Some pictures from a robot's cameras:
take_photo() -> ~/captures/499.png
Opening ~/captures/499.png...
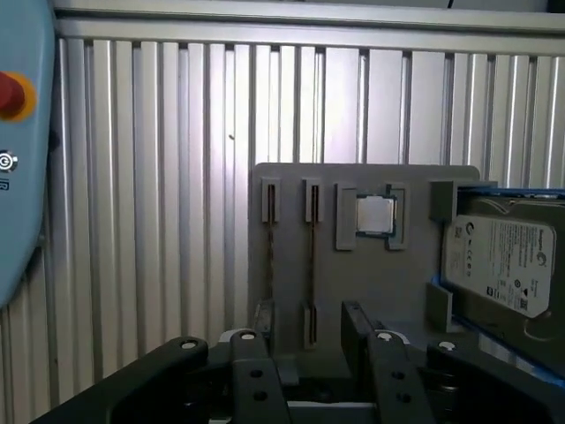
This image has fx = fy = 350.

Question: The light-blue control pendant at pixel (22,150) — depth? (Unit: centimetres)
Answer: 26.6 centimeters

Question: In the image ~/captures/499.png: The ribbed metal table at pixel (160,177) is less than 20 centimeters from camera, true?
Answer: No

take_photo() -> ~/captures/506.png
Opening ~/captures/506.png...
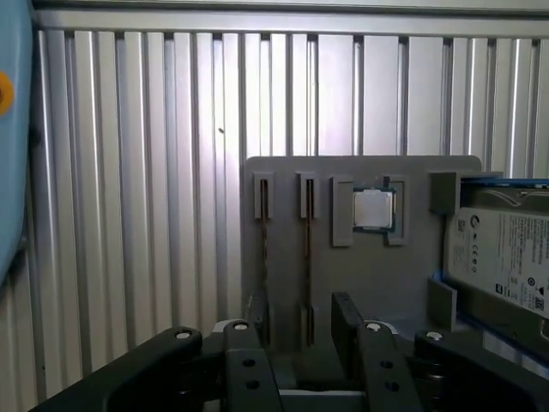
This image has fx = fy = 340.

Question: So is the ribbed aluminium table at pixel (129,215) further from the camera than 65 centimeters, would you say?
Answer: No

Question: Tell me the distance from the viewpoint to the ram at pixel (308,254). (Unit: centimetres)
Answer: 28.7 centimeters

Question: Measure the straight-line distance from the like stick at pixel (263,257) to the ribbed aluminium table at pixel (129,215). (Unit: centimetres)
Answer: 11.9 centimeters

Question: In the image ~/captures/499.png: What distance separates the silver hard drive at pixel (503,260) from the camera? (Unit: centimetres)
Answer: 23.6 centimeters

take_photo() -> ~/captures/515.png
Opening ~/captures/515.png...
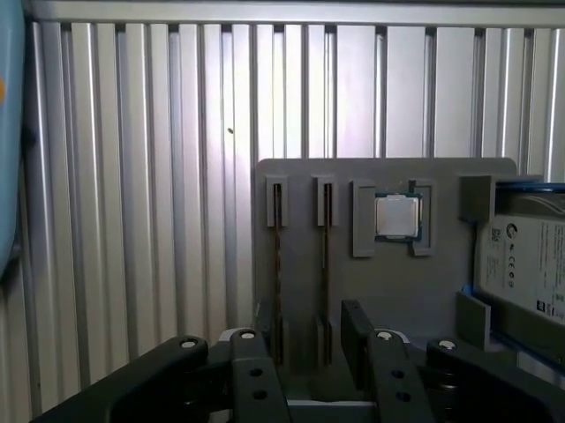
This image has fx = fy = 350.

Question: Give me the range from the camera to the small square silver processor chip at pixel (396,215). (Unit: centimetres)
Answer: 26.3 centimeters

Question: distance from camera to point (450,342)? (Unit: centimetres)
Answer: 11.3 centimeters

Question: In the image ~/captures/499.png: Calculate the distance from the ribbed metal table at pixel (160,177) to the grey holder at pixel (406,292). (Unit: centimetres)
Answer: 24.5 centimeters

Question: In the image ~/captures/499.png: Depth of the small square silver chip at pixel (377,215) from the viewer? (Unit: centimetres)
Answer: 30.3 centimeters

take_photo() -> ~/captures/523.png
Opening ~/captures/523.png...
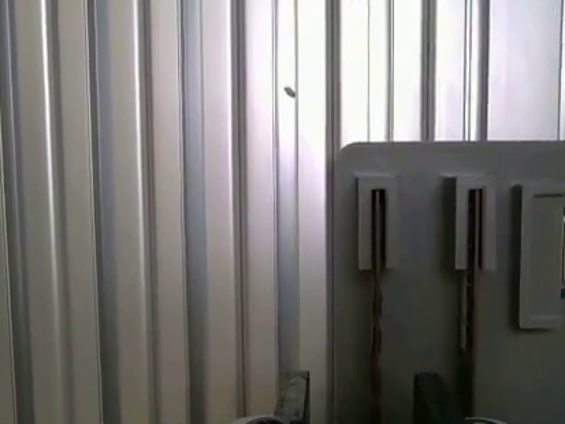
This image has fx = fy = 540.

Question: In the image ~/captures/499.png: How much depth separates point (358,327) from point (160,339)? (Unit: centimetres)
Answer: 19.1 centimeters

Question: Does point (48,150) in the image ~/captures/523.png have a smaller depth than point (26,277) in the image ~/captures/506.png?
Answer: Yes

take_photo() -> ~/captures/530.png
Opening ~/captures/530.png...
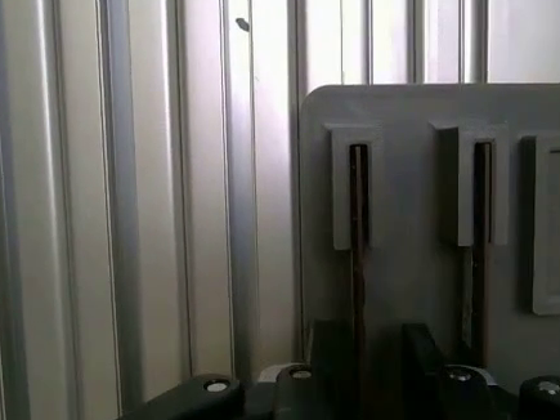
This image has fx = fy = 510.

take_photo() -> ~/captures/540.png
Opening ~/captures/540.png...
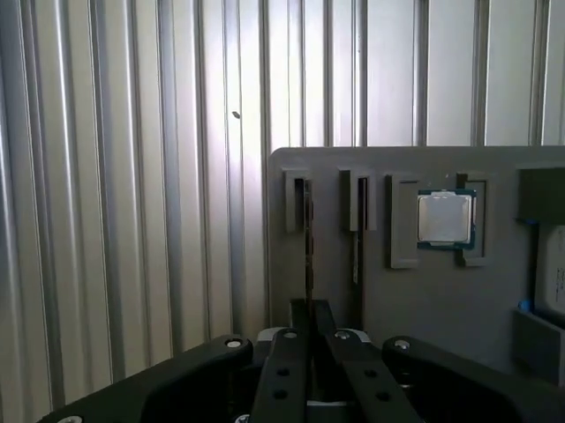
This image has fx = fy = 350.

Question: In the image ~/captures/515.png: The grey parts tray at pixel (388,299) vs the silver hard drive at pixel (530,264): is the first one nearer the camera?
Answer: No

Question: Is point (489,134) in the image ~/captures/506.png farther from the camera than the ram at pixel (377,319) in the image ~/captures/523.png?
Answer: Yes

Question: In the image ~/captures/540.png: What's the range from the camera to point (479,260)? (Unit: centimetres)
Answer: 21.3 centimeters

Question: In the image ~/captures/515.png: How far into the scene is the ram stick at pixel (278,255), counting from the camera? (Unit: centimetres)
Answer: 26.6 centimeters

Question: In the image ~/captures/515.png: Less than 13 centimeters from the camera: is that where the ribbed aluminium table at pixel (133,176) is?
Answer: No

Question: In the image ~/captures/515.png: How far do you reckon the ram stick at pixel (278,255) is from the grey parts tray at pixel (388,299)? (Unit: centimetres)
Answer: 9.5 centimeters

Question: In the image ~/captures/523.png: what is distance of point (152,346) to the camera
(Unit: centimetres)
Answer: 24.1 centimeters

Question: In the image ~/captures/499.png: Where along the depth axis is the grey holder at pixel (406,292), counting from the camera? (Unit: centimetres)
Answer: 31.9 centimeters

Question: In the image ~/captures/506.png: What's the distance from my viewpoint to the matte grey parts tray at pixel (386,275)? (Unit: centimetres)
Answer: 29.4 centimeters

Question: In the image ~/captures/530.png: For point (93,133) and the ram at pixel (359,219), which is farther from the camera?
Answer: Point (93,133)

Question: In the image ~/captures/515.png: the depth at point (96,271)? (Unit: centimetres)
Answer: 27.4 centimeters

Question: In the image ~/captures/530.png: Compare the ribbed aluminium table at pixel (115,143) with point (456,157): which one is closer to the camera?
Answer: Point (456,157)

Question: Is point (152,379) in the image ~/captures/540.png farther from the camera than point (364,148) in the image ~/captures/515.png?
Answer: No

